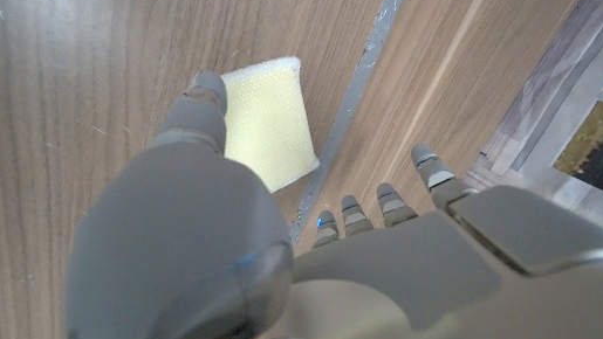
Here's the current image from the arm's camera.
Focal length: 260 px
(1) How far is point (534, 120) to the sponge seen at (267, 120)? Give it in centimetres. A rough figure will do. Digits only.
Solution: 36
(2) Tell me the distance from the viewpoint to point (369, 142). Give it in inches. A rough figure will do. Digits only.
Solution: 11
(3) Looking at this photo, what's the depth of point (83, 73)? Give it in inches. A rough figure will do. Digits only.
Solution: 6
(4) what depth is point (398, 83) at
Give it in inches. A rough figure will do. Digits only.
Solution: 10
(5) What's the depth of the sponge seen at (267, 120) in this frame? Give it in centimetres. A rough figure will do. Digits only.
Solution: 20
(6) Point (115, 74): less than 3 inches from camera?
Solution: No.
